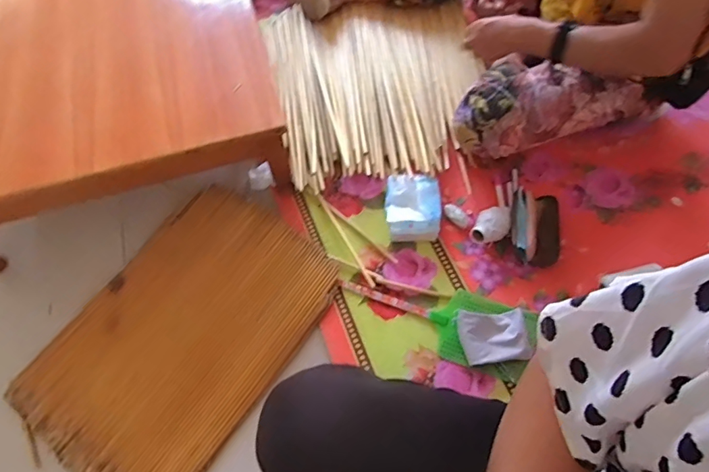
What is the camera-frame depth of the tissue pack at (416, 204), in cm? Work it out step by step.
Edges: (413, 174), (413, 241)
Actual span across the line of sight ≈ 14.3 cm
Span in the image = 241 − 174 = 67 px
Focal length ≈ 480 px
Depth = focal length × actual span ÷ span in the image = 480 × 14.3 ÷ 67 = 102.4 cm
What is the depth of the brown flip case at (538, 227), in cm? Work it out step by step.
Edges: (531, 194), (531, 266)
Actual span across the line of sight ≈ 14.9 cm
Span in the image = 266 − 194 = 72 px
Depth = focal length × actual span ÷ span in the image = 480 × 14.9 ÷ 72 = 99.3 cm
